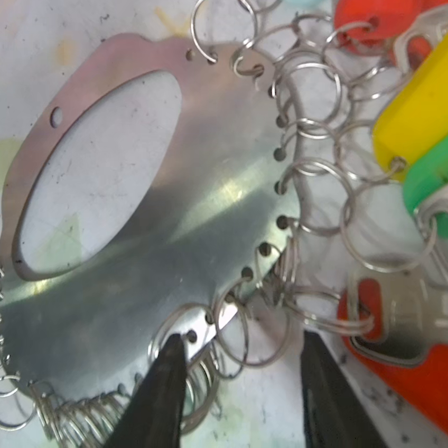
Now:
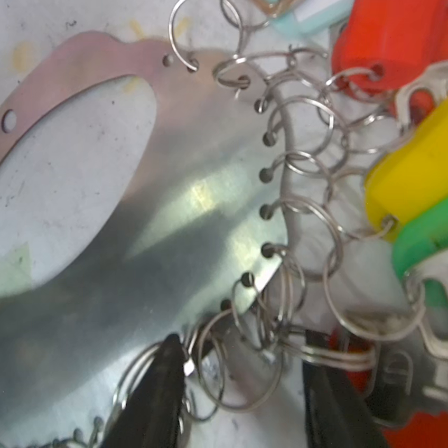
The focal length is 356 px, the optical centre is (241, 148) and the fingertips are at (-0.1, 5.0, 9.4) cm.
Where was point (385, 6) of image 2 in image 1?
out of view
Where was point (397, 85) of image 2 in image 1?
[393, 34]
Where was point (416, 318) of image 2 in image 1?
[424, 254]
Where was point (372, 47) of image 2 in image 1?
[368, 1]
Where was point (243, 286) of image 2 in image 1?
[261, 254]
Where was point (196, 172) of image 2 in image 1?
[217, 153]
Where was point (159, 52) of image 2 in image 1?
[182, 48]
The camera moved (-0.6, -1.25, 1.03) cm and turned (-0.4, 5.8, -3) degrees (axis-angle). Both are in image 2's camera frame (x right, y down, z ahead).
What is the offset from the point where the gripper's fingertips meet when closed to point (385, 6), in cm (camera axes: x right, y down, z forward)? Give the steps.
In image 1: out of view, so can't triangulate
Estimated depth: about 8.8 cm
Right of the camera: about 3.6 cm
Down from the camera: about -3.3 cm
From the fingertips = (right, down, depth) - fingertips = (3.6, -3.3, 8.8) - (-0.1, 5.0, 9.4) = (3.7, -8.3, -0.6) cm
Would the fingertips close on that exact spot? no
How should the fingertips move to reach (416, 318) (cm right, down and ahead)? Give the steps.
In image 1: (424, 254)
Lens distortion: small
With the camera's turn undone = (424, 254) rotated by (0.4, -5.8, 3) degrees = (375, 255)
Parallax in y = 255 - 318 = -63 px
Pixels from centre = 255 - 148 = 107 px
Depth = (focal length * move down - pixels from centre * move ahead) / parallax = (356 * (-1.25) - 107 * 1.03) / (-63) = (-445 - 110.21) / (-63) = -555.21 / (-63) = 8.8 cm
Right of the camera: about 4.3 cm
Down from the camera: about 3.9 cm
From the fingertips = (right, down, depth) - fingertips = (4.3, 3.9, 8.8) - (-0.1, 5.0, 9.4) = (4.4, -1.1, -0.6) cm
Would the fingertips close on that exact spot? maybe
